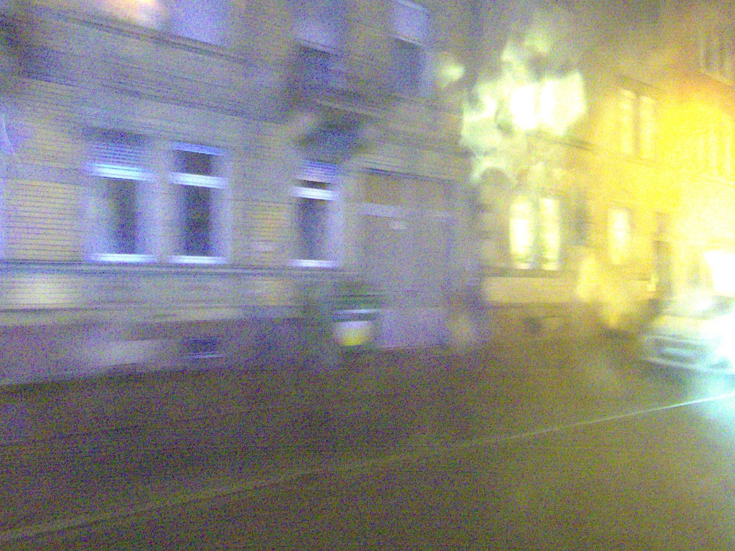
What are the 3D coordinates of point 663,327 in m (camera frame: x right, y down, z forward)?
(5.33, 0.91, 8.83)

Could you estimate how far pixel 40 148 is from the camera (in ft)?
23.6

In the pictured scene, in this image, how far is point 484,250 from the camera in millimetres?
11548

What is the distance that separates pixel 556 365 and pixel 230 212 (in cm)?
644

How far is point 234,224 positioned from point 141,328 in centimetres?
227

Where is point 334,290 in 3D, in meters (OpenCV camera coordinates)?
(-0.56, 0.24, 8.22)

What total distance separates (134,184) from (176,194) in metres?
0.71

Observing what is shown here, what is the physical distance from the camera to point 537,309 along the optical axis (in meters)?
12.3

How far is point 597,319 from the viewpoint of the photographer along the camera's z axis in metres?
13.8

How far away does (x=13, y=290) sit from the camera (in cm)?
700

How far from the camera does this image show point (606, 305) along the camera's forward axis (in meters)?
14.0

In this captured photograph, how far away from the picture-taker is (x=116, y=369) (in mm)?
7483

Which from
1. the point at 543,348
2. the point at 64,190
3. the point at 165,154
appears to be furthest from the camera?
the point at 543,348

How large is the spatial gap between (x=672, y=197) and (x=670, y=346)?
30.9 ft

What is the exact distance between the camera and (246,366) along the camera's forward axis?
27.6 feet

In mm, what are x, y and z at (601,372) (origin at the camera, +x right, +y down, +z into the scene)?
(4085, 1628, 8519)

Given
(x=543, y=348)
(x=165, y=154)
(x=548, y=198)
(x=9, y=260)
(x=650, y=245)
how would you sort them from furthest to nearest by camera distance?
(x=650, y=245)
(x=548, y=198)
(x=543, y=348)
(x=165, y=154)
(x=9, y=260)

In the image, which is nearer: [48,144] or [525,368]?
[48,144]

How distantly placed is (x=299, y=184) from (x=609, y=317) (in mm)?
9427

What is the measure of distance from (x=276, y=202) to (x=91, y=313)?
354cm

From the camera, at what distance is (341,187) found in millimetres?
9797

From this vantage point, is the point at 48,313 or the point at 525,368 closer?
the point at 48,313

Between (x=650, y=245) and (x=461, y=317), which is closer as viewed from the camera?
(x=461, y=317)
